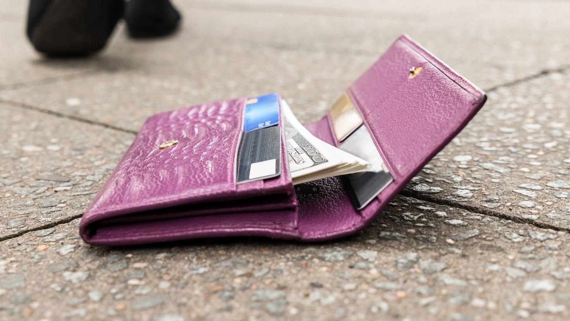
In this image, the depth of the open wallet at (237, 205) is roughly 535 mm.
The range from the camera to the hundred dollar bill is 557 mm.
The distance from the camera to the spot at pixel (214, 242) is 542 mm.
The distance from the camera to the black credit card at (365, 179) is 548 mm.
The spot at pixel (398, 221) is at a depth of 557 mm.
